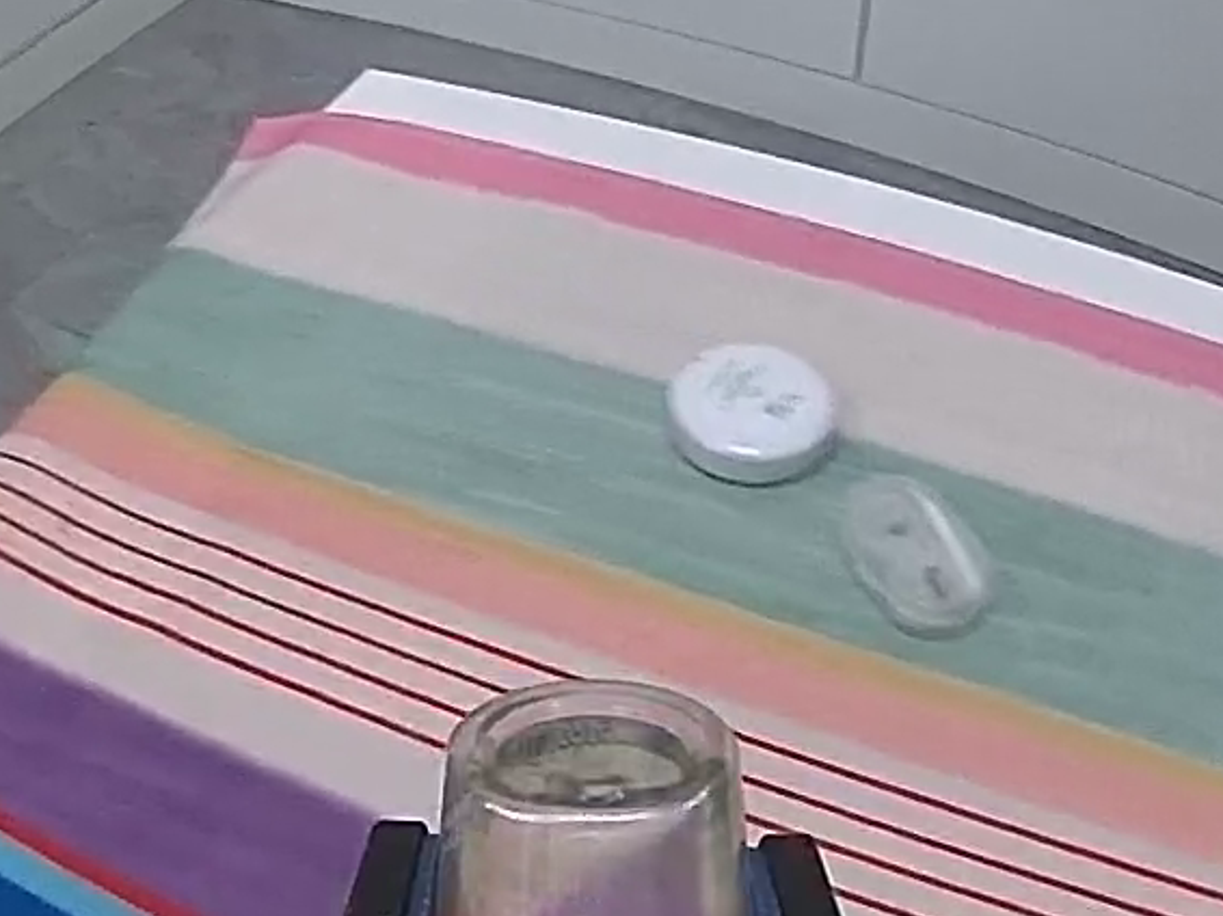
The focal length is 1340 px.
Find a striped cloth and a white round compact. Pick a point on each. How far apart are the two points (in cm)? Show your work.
Striped cloth: pixel (1211, 819), depth ≈ 36.4 cm
White round compact: pixel (742, 409), depth ≈ 45.2 cm
Offset across the image ≈ 18.6 cm
Depth offset = 45.2 - 36.4 = 8.8 cm
Distance = √(offset across the image² + depth offset²) = √(18.6² + 8.8²) = 20.6 cm
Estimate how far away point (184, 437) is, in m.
0.47
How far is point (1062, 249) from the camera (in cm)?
53.3
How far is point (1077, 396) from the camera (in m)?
0.48
